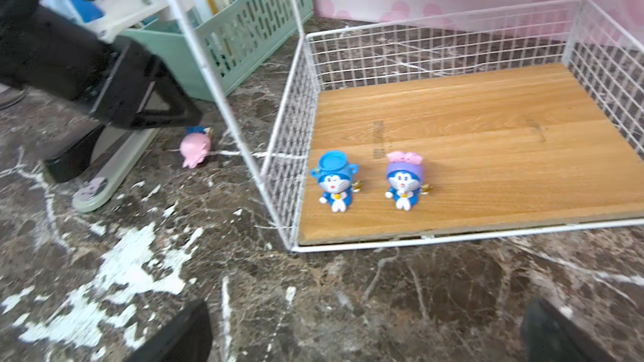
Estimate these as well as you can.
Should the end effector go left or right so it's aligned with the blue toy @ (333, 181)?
My answer: left.

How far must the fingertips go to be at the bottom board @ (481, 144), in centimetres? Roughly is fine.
24 centimetres in a straight line.

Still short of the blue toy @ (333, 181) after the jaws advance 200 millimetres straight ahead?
No

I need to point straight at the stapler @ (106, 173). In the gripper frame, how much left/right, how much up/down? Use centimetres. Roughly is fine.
The alignment correction needed for the stapler @ (106, 173) in the gripper's own frame is 27 centimetres to the left and 10 centimetres down.

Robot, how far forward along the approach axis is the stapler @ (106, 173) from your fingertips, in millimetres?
Roughly 219 millimetres.

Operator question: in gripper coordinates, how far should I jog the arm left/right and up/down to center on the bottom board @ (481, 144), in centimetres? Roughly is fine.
The gripper should go 11 centimetres to the right and 6 centimetres down.

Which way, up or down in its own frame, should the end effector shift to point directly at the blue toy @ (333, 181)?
For pointing at the blue toy @ (333, 181), the required vertical shift in the gripper's frame is down.

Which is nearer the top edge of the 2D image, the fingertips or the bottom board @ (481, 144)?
The bottom board @ (481, 144) is closer to the top edge than the fingertips.

